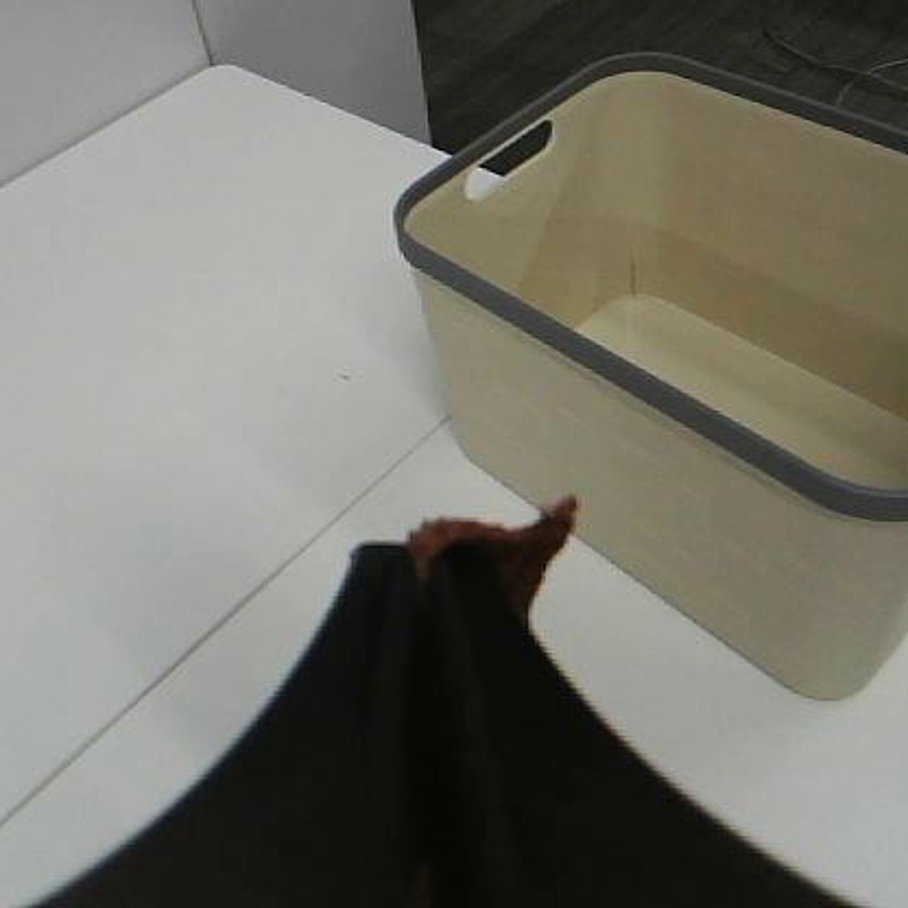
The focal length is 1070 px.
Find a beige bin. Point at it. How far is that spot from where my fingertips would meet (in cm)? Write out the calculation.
Where the fingertips would meet: pixel (412, 619), depth ≈ 12.1 cm
Beige bin: pixel (778, 328), depth ≈ 78.8 cm
Forward = object depth - fingertip depth = 78.8 - 12.1 = 66.7 cm
Right of the fingertips ≈ 26.7 cm
Down from the fingertips ≈ -3.7 cm
Total distance = √(forward² + right² + down²) = √(66.7² + 26.7² + (-3.7)²) = 71.9 cm
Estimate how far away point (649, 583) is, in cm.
67.0
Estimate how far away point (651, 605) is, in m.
0.668
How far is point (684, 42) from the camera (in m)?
2.583
